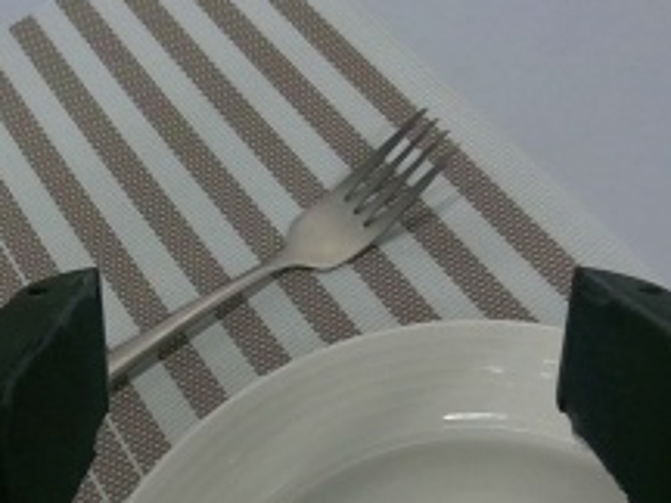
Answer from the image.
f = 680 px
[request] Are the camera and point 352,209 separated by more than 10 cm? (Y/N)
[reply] Y.
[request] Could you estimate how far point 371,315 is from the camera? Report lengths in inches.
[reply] The estimated depth of point 371,315 from the camera is 8.5 in.
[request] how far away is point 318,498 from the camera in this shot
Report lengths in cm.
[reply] Looking through the camera, point 318,498 is about 17.1 cm away.
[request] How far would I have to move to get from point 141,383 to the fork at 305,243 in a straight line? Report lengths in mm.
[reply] As the crow flies, point 141,383 to the fork at 305,243 is 70 mm.
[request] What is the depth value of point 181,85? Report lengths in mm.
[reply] In camera coordinates, point 181,85 has a depth of 255 mm.
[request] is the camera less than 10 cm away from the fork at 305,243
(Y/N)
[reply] N.
